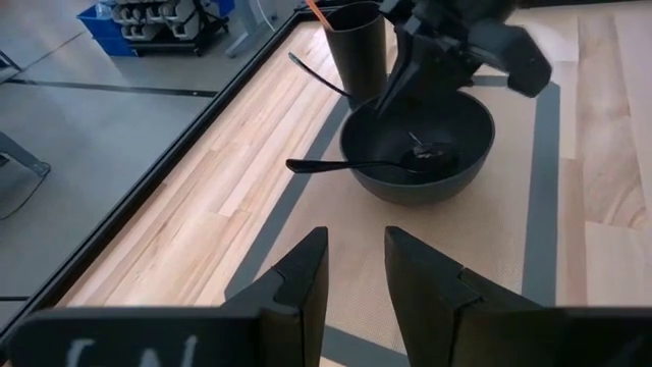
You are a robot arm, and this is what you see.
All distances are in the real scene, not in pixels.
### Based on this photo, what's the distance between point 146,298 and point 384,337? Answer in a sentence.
The distance of point 146,298 from point 384,337 is about 0.27 m.

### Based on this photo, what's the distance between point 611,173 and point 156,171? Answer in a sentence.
The distance of point 611,173 from point 156,171 is about 0.57 m.

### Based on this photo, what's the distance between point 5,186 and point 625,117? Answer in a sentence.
The distance of point 5,186 from point 625,117 is about 3.16 m.

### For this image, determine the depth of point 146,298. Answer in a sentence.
The camera's distance to point 146,298 comes out to 0.37 m.

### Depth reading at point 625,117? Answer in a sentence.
The depth of point 625,117 is 0.38 m.

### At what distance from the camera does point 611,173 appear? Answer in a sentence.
Relative to the camera, point 611,173 sits at a depth of 0.33 m.

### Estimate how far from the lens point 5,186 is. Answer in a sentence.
Measured from the camera, point 5,186 is 2.24 m away.

